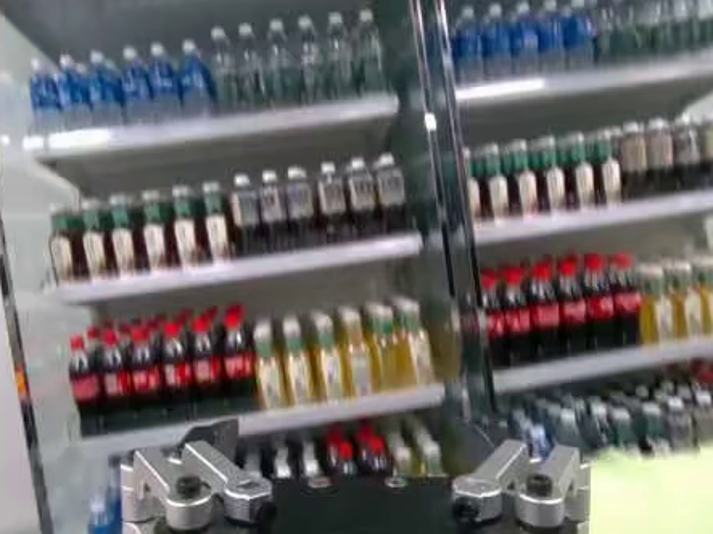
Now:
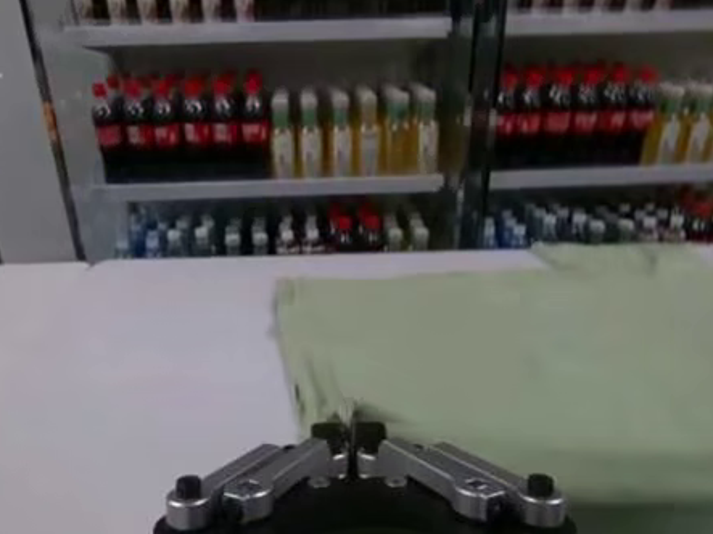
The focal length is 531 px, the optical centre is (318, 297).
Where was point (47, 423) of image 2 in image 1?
out of view
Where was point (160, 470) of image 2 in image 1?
out of view
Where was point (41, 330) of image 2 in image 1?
out of view
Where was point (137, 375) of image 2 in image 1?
out of view
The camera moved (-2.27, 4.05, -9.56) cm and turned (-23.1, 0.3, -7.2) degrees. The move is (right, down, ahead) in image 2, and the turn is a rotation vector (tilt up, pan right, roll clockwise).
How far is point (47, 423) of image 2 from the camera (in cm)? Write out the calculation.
Match in image 1: out of view, so can't triangulate
Estimated depth ≈ 40.3 cm
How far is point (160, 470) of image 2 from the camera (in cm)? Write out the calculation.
Match in image 1: out of view, so can't triangulate
Estimated depth ≈ 36.2 cm
